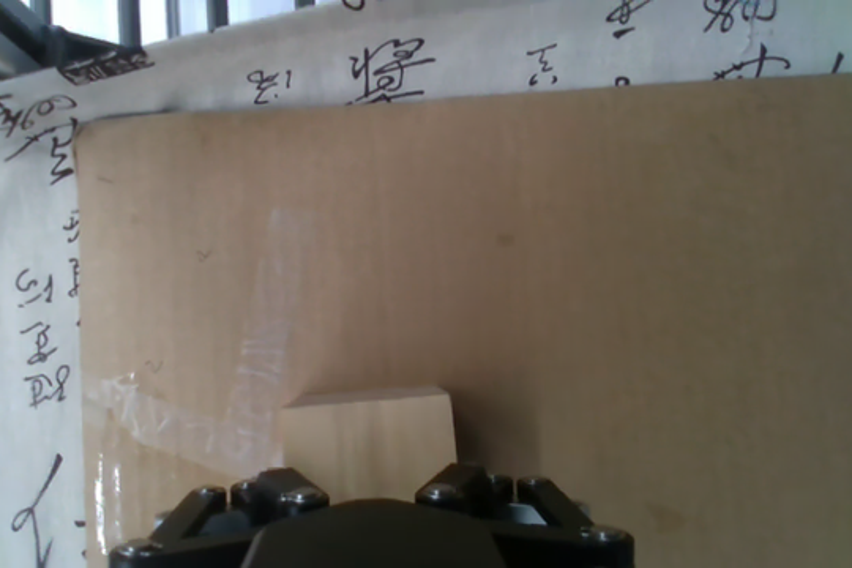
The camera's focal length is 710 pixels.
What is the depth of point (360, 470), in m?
0.204
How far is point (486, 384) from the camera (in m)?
0.298
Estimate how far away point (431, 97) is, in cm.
31.6
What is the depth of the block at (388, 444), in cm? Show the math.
Physical size ≈ 4.9 cm
Edge pixels: (284, 452), (454, 440)
Size in the image = √((454 - 284)² + (452 - 440)²) = 170 px
Depth = focal length × physical size / size in the image = 710 × 4.9 / 170 = 20.5 cm
